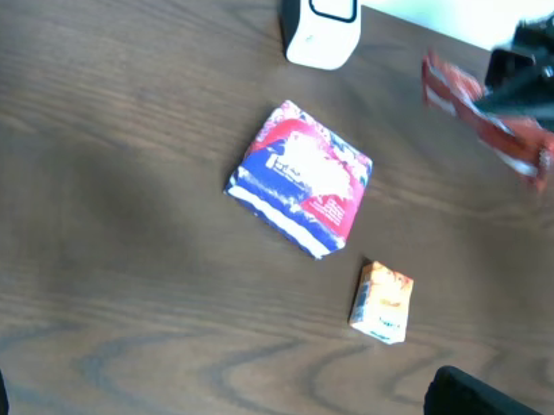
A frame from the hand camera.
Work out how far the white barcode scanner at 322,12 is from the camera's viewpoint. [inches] 20.6in
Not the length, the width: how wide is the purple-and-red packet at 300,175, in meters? 0.135m
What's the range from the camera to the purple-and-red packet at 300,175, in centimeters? 46.4cm
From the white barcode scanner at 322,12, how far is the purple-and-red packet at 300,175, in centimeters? 21.5cm
